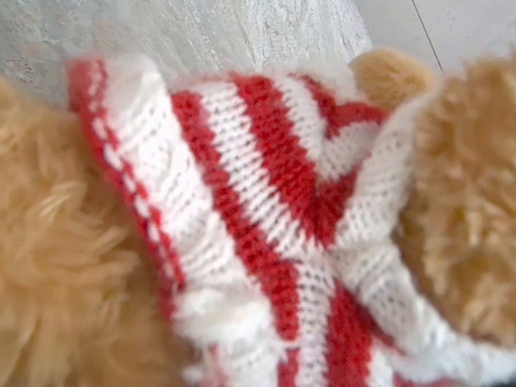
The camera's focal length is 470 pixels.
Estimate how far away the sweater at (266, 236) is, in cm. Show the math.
True span ~ 4.8 cm
Endpoints: (162, 294), (410, 158)
Span in the image = sqrt((410 - 162)**2 + (294 - 158)**2) = 283 px
Distance = focal length * true span / span in the image = 470 * 4.8 / 283 = 8.0 cm
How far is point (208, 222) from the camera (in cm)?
8.2
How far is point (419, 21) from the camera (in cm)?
62.6
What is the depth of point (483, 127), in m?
0.076
